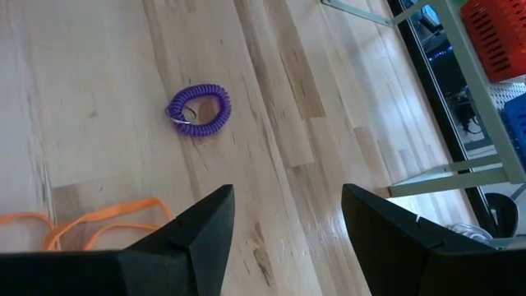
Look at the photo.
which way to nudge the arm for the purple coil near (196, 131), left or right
Left.
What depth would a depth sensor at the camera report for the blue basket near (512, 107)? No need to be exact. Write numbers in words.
Twenty-four centimetres.
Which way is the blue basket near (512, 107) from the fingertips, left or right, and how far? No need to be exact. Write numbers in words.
Right twenty-two centimetres.
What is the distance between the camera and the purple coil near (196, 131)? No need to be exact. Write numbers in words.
Twenty-one centimetres.
